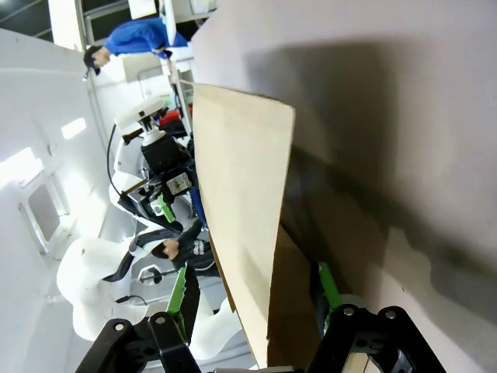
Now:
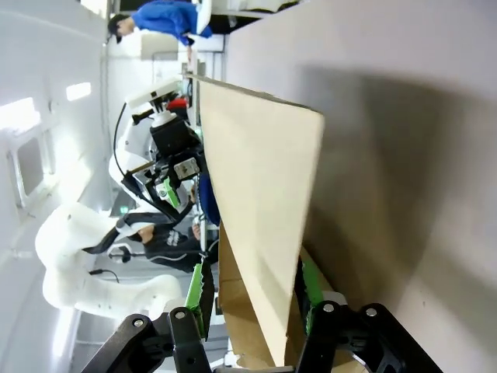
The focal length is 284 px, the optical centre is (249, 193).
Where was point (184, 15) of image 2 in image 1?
[155, 29]
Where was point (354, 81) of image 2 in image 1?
[285, 59]
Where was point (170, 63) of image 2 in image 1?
[157, 78]
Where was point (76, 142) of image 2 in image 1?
[84, 178]
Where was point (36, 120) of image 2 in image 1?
[39, 166]
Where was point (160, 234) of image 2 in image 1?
[185, 247]
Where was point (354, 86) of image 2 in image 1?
[286, 64]
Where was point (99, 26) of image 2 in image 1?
[78, 61]
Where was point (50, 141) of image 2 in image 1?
[57, 183]
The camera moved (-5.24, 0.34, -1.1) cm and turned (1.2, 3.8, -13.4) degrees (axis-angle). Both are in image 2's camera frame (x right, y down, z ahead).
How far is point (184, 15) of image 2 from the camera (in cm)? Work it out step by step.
Match in image 1: (155, 29)
Lens distortion: too large to triangulate
Depth by eye ≈ 177.7 cm
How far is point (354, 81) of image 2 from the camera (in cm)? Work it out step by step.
Match in image 1: (285, 59)
Lens distortion: too large to triangulate
Depth by eye ≈ 21.7 cm
